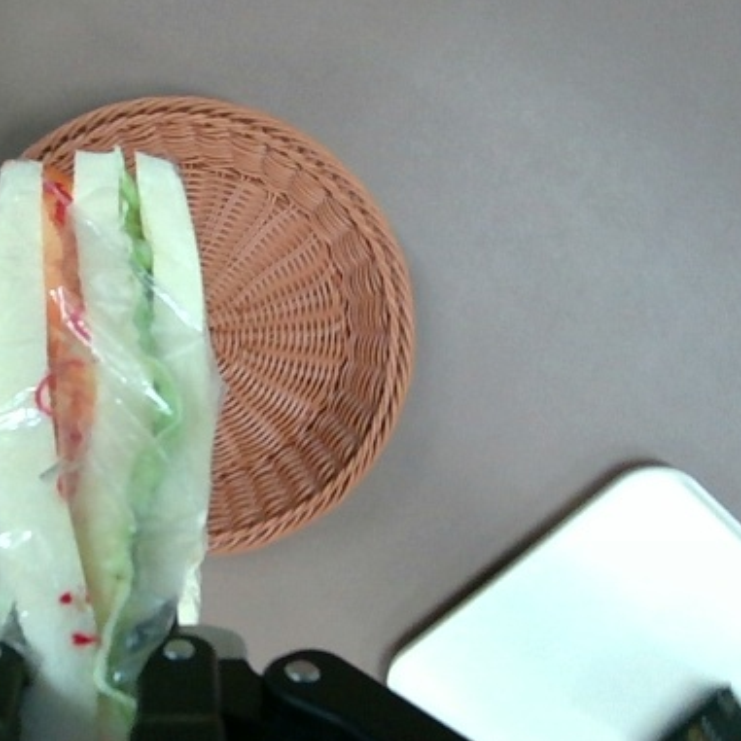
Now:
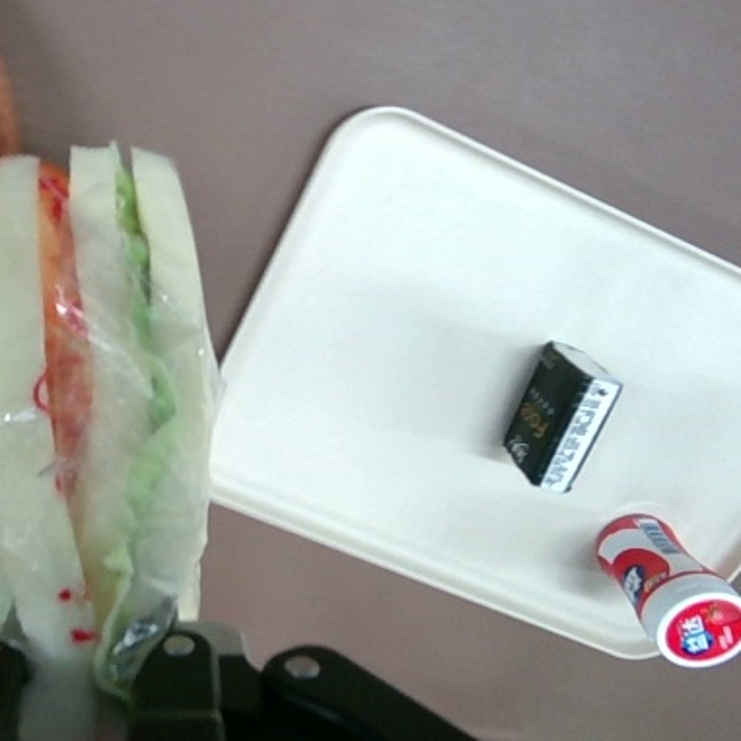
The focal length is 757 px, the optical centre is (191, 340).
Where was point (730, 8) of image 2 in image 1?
out of view
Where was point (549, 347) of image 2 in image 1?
[727, 690]
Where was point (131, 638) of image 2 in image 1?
moved
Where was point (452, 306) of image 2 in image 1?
[657, 628]
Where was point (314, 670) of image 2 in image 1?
on the gripper
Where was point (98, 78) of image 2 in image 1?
[454, 367]
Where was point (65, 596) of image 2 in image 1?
moved
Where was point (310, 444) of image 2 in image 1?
[494, 691]
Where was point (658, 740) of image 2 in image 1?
out of view
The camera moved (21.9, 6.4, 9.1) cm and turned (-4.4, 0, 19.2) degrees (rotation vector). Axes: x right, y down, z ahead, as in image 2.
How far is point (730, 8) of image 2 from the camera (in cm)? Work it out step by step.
In image 1: out of view, so can't triangulate
Depth by eye: about 39.5 cm
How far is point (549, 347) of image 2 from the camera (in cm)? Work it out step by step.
In image 1: (727, 690)
Lens distortion: small
Corrected for the turn = (727, 690) rotated by (4.4, 0, -19.2) degrees = (789, 434)
Parallax in x = 789 - 549 = 240 px
Pixels from centre = 789 - 191 = 598 px
Depth = (focal length * move right - pixels from centre * move ahead) / parallax = (757 * 21.9 - 598 * 9.1) / 240 = (16578.3 - 5441.8) / 240 = 11136.5 / 240 = 46.4 cm
